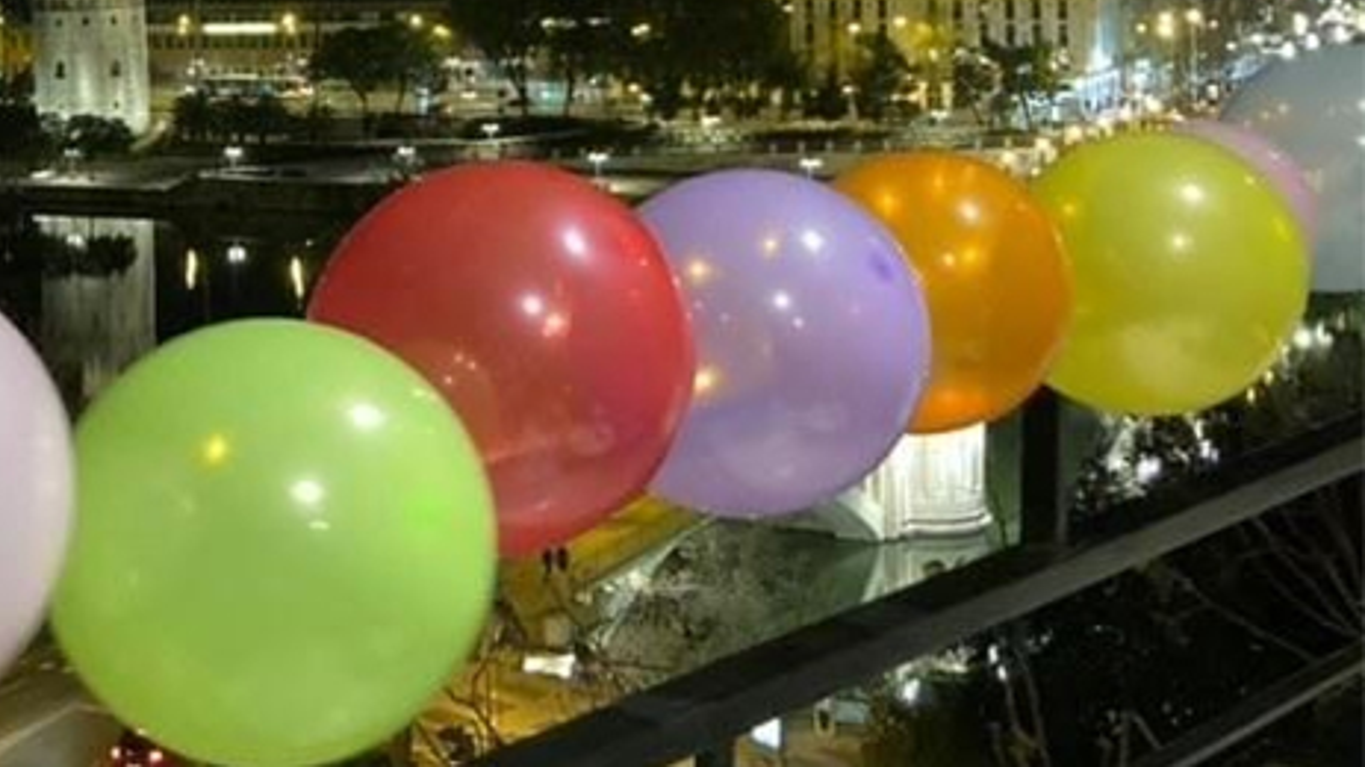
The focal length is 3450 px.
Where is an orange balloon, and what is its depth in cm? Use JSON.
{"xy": [974, 278], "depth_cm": 260.7}
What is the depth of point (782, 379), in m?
2.483
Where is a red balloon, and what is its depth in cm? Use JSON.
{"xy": [526, 334], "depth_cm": 231.0}
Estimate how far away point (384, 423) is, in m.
2.091
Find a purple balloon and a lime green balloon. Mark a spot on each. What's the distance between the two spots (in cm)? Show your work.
Purple balloon: pixel (785, 340), depth ≈ 247.2 cm
Lime green balloon: pixel (1171, 272), depth ≈ 271.7 cm
Offset across the image ≈ 34.5 cm
Depth offset = 271.7 − 247.2 = 24.5 cm
Total distance = √(offset across the image² + depth offset²) = √(34.5² + 24.5²) = 42.3 cm
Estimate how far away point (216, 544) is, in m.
2.047
